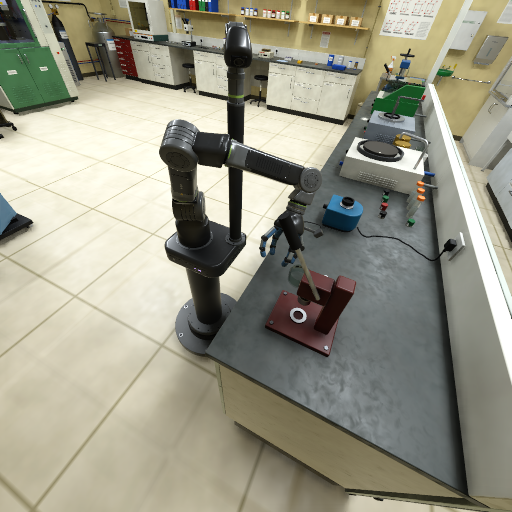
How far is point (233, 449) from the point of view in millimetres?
1209

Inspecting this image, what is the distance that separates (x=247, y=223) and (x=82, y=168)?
2.396m

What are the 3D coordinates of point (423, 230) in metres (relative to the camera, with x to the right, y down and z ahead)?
(0.804, -0.122, 1.121)

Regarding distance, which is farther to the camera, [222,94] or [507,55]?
[222,94]

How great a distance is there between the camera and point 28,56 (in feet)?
13.156

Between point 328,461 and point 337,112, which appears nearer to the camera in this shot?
point 328,461

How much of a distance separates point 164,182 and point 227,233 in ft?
7.489

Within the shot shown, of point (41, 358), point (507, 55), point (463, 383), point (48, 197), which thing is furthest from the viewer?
point (507, 55)

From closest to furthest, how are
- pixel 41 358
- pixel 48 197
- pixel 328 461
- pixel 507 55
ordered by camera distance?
pixel 328 461 < pixel 41 358 < pixel 48 197 < pixel 507 55

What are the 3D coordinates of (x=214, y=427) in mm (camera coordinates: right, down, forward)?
(-225, 931, 1267)

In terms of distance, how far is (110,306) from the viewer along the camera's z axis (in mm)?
1723

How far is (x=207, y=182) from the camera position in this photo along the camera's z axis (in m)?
3.030

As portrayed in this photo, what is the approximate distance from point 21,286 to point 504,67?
7186 mm

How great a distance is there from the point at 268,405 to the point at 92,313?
154.1 centimetres

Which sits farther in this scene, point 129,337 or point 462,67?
point 462,67

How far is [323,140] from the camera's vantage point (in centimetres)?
434.6

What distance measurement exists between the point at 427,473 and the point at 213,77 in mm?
6973

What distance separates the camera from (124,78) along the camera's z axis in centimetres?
668.4

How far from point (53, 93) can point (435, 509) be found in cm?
725.5

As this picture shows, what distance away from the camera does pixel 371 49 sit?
4546mm

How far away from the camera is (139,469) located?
1134mm

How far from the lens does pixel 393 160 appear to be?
4.355ft

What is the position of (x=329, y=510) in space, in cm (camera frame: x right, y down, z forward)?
(34.1, 118.0, 108.2)
